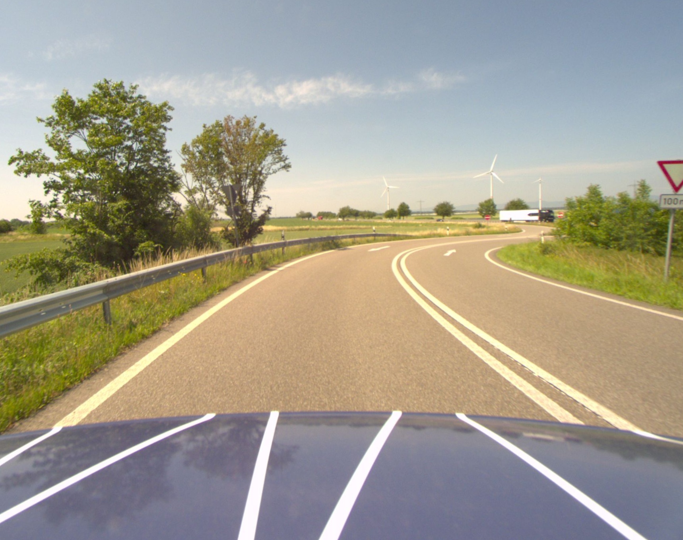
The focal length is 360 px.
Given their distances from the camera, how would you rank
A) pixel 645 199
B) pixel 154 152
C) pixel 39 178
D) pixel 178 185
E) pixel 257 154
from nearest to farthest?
pixel 39 178
pixel 154 152
pixel 178 185
pixel 257 154
pixel 645 199

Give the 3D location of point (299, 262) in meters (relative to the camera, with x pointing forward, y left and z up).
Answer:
(15.51, 1.93, 0.32)

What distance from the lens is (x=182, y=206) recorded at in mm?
13954

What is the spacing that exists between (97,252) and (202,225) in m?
6.98

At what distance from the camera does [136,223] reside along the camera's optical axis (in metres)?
9.95

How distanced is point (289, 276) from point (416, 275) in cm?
420

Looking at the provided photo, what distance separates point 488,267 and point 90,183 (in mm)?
15090

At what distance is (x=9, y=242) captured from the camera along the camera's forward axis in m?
61.7

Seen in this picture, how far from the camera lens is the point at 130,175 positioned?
1117cm

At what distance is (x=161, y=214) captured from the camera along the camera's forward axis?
1230cm

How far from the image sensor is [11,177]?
7714mm

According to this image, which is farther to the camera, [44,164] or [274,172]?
[274,172]

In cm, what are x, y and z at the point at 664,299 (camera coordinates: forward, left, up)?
(891, -645, -52)

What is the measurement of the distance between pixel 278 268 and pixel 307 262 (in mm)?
2541

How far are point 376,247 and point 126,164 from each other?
1705cm

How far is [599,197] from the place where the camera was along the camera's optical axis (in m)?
29.7

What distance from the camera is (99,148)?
29.5 feet

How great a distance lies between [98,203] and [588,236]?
3051 centimetres

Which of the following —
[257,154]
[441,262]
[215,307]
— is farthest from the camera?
[257,154]

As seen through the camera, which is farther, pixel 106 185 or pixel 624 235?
pixel 624 235

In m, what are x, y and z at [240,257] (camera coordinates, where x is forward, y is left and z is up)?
(11.32, 3.31, 0.36)

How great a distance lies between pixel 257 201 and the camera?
21171 mm

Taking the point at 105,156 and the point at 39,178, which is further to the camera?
the point at 105,156
